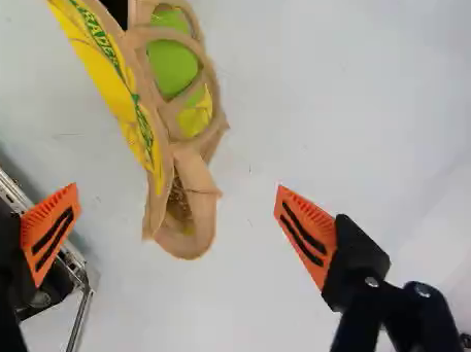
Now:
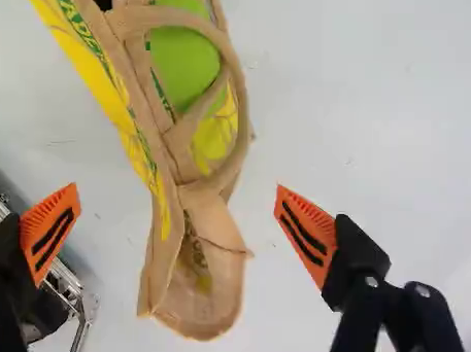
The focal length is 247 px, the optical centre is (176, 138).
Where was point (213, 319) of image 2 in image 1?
[195, 247]
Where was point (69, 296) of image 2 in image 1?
[75, 269]
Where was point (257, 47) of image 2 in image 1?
[228, 55]
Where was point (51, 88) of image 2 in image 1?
[61, 88]
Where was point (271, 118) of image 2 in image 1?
[242, 112]
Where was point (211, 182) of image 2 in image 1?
[191, 143]
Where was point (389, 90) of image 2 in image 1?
[332, 88]
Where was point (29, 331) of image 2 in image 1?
[41, 299]
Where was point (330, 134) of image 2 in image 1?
[289, 124]
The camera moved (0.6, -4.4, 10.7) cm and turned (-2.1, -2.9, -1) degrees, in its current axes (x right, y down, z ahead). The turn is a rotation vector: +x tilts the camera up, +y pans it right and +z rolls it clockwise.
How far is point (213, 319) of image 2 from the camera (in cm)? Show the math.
In image 1: (195, 247)
Lens distortion: small
Corrected for the turn = (195, 247) rotated by (2.1, 2.9, 1) degrees = (205, 237)
Shift in y = 237 - 319 = -82 px
Pixels from centre = 237 - 138 = 99 px
Depth = (focal length * move down - pixels from centre * move ahead) / shift = (247 * (-4.4) - 99 * 10.7) / (-82) = (-1086.8 - 1059.3) / (-82) = -2146.1 / (-82) = 26.2 cm
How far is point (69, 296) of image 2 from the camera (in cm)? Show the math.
In image 1: (75, 269)
Lens distortion: small
Corrected for the turn = (75, 269) rotated by (2.1, 2.9, 1) degrees = (89, 254)
Shift in y = 254 - 296 = -42 px
Pixels from centre = 254 - 138 = 116 px
Depth = (focal length * move down - pixels from centre * move ahead) / shift = (247 * (-4.4) - 116 * 10.7) / (-42) = (-1086.8 - 1241.2) / (-42) = -2328 / (-42) = 55.4 cm
